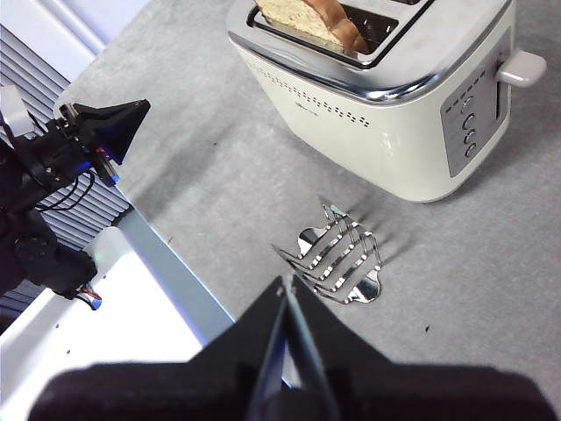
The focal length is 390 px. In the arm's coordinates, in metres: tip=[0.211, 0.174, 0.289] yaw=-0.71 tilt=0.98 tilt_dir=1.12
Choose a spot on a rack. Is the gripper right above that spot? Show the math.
Rack: at (337, 259)
Where the gripper would land: (398, 405)
Error right in the picture ≈ -0.042 m
Error up in the picture ≈ 0.141 m
Picture right, in the arm's axes = (cos(yaw), sin(yaw)) = (cos(-0.71), sin(-0.71)) = (0.758, -0.652)
Picture up, in the arm's axes = (-sin(yaw), cos(yaw)) = (0.652, 0.758)
Move = error right × picture right + error up × picture up = -0.042 × (0.758, -0.652) + 0.141 × (0.652, 0.758) = (0.060, 0.134) m
Goal = tip + move = (0.211, 0.174) + (0.060, 0.134) = (0.271, 0.308) m
Distance to move = √(0.060² + 0.134²) = 0.147 m
Lined up (within 0.02 m)? 0.147 ≥ 0.02, so no
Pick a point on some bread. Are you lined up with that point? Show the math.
Bread: at (307, 18)
Where the gripper would land: (398, 405)
Error right in the picture ≈ -0.010 m
Error up in the picture ≈ 0.259 m
Picture right, in the arm's axes = (cos(yaw), sin(yaw)) = (cos(-0.71), sin(-0.71)) = (0.758, -0.652)
Picture up, in the arm's axes = (-sin(yaw), cos(yaw)) = (0.652, 0.758)
Move = error right × picture right + error up × picture up = -0.010 × (0.758, -0.652) + 0.259 × (0.652, 0.758) = (0.161, 0.203) m
Goal = tip + move = (0.211, 0.174) + (0.161, 0.203) = (0.372, 0.377) m
Distance to move = √(0.161² + 0.203²) = 0.259 m
Lined up (within 0.02 m)? 0.259 ≥ 0.02, so no
